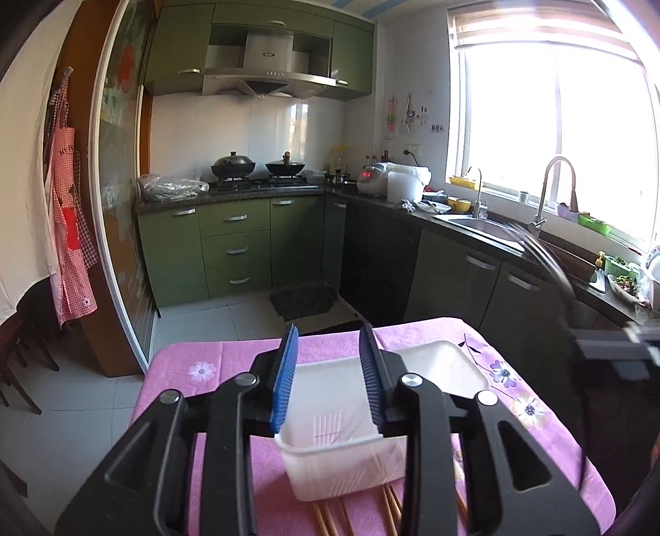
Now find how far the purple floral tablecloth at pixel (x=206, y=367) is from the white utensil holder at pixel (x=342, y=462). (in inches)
11.6
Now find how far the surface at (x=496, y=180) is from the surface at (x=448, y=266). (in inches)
33.1
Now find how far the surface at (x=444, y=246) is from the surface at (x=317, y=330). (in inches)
36.9
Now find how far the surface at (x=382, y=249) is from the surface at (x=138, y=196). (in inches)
61.7
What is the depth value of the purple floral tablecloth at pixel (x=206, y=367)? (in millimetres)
339
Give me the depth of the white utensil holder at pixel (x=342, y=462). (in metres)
0.120
